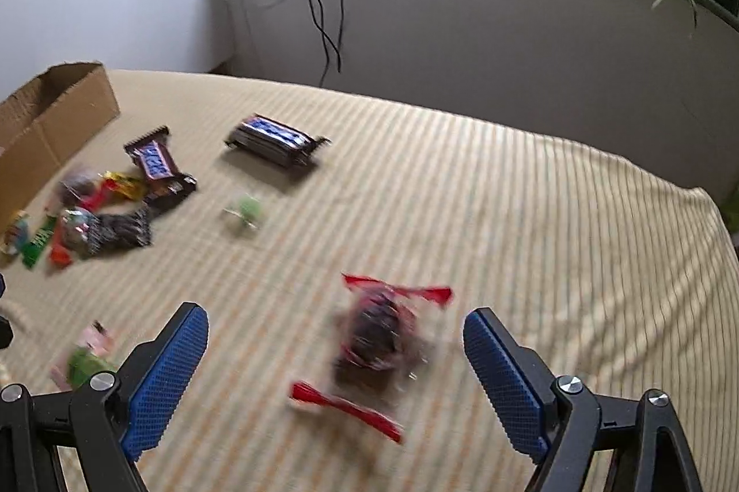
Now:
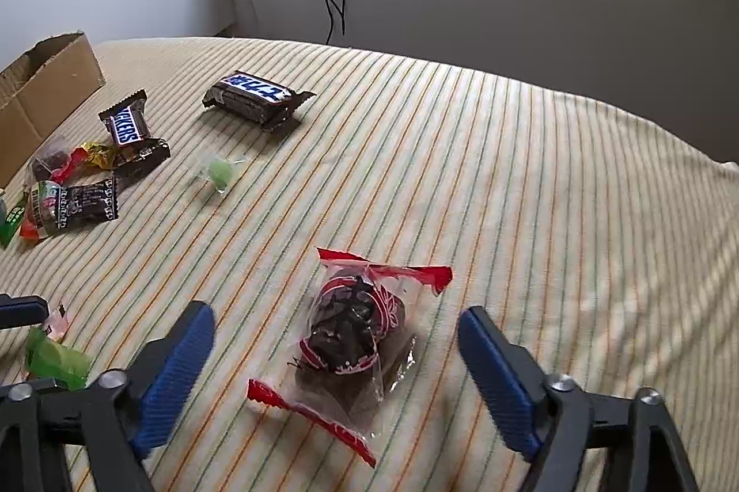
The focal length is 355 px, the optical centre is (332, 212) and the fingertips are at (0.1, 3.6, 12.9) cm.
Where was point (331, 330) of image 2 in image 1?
[363, 336]
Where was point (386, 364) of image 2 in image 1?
[404, 364]
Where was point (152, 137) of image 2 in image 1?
[181, 173]
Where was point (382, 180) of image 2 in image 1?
[391, 217]
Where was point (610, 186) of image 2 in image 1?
[582, 219]
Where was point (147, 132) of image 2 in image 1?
[176, 167]
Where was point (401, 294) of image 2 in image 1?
[413, 309]
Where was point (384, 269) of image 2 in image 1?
[399, 290]
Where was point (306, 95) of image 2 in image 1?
[321, 140]
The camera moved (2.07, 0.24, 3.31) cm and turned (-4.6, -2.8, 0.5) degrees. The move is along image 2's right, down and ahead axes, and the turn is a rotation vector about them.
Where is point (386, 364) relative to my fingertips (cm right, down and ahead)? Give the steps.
In image 1: (404, 364)
Lens distortion: too large to triangulate
Depth by eye: about 11.5 cm
Right of the camera: about 1.9 cm
Down from the camera: about 5.3 cm
Offset = (right, down, depth) - fingertips = (1.9, 5.3, 11.5) - (0.1, 3.6, 12.9) = (1.8, 1.7, -1.4) cm
Is that point where the fingertips would close? maybe
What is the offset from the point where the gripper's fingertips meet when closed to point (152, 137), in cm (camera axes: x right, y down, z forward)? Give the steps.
In image 1: (181, 173)
Lens distortion: too large to triangulate
Depth by eye: about 20.9 cm
Right of the camera: about -11.9 cm
Down from the camera: about -4.9 cm
Offset = (right, down, depth) - fingertips = (-11.9, -4.9, 20.9) - (0.1, 3.6, 12.9) = (-12.0, -8.5, 8.0) cm
Is that point where the fingertips would close? no
